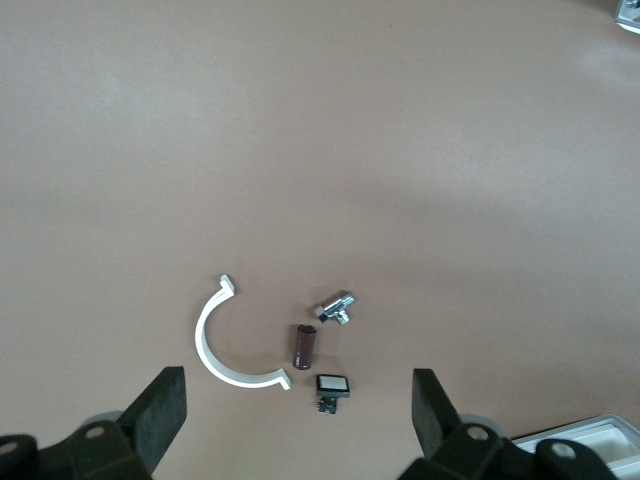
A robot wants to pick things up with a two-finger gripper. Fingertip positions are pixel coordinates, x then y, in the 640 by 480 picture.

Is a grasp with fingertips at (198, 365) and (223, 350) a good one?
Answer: Yes

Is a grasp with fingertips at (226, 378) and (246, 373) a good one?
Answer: No

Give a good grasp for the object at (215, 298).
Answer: [[196, 366], [226, 352]]

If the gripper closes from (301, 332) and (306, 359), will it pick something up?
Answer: No

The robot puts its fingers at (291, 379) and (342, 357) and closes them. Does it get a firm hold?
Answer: No

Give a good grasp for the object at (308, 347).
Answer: [[288, 344], [319, 347]]

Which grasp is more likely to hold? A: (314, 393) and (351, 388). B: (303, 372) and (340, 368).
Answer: A

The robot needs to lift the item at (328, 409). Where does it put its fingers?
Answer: [[310, 397], [353, 388]]

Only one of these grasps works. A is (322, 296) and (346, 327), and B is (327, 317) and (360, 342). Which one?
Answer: A

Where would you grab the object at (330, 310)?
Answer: [[328, 294], [347, 324]]

